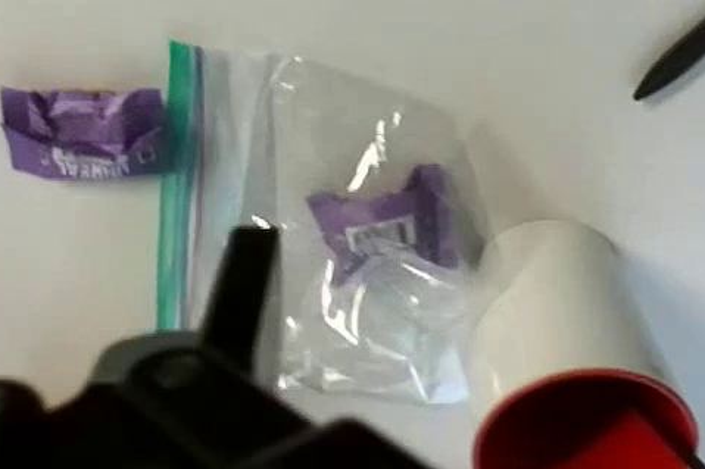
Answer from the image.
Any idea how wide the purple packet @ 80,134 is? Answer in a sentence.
Width-wise, the purple packet @ 80,134 comes in at 40 millimeters.
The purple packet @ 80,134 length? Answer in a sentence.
Measured end to end, the purple packet @ 80,134 is approximately 69 millimeters.
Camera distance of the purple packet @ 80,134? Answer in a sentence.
The camera sees the purple packet @ 80,134 at a depth of 471 millimeters.
